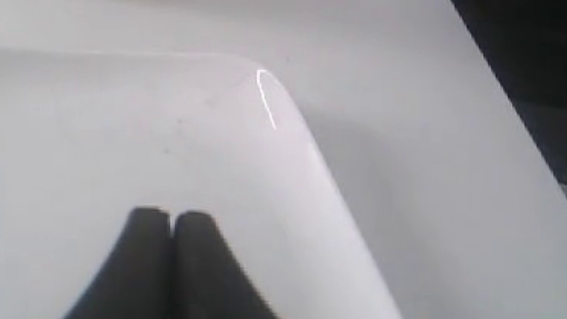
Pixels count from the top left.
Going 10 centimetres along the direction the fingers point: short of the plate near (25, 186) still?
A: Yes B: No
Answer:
A
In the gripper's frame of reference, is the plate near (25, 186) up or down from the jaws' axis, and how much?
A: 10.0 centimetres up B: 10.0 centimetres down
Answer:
B
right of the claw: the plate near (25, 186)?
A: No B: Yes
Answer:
A
